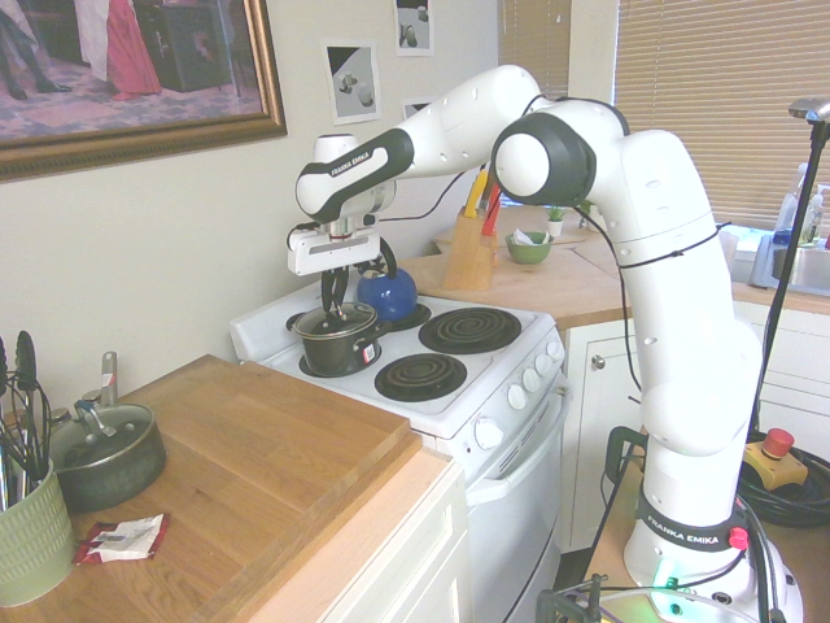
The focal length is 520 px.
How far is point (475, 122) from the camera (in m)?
0.662
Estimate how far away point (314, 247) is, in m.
0.986
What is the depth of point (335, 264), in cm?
102.8
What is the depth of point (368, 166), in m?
0.753
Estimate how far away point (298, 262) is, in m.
0.973
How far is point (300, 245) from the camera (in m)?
0.961
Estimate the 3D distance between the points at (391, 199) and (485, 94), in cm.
30.8
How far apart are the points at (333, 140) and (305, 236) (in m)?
0.180
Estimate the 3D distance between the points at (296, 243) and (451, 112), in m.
0.408
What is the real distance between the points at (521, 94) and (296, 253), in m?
0.505
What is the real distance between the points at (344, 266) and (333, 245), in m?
0.057
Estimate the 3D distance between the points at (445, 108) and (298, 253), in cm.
40.9
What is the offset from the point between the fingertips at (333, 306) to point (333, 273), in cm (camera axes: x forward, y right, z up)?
-4.7, 0.7, 6.7
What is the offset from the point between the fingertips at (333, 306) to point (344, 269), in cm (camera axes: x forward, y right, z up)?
-3.4, 2.6, 7.6
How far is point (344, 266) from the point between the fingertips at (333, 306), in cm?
9.3
